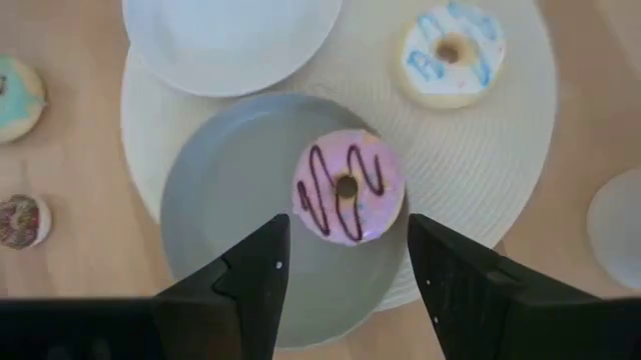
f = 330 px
Input: From the camera's view, to catch the white donut @ (448, 63) before it topples sideways into the lilac-iced donut @ (348, 193), put the support on its left or right side?
[A] left [B] right
Output: [A]
Input: Which way, right or left in the image, would the lilac-iced donut @ (348, 193) be shoved if the white donut @ (448, 63) were pushed straight into it?
[A] left [B] right
Output: [A]
